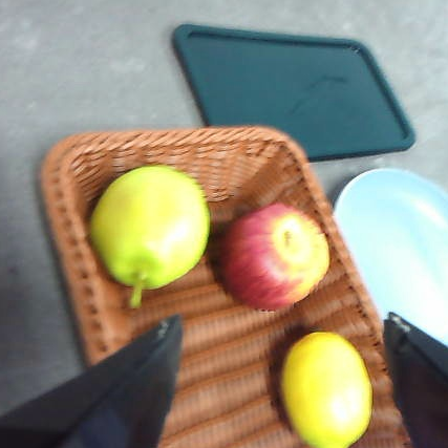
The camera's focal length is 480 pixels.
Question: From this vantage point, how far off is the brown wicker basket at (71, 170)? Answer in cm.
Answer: 29.5 cm.

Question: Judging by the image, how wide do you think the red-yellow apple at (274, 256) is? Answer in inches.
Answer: 3.1 in.

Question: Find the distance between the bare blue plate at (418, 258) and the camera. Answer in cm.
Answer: 49.0 cm.

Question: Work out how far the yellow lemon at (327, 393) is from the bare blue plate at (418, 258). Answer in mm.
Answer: 233 mm.

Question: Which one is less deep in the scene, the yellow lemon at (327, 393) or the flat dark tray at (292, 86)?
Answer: The yellow lemon.

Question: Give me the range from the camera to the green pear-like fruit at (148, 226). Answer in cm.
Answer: 27.7 cm.

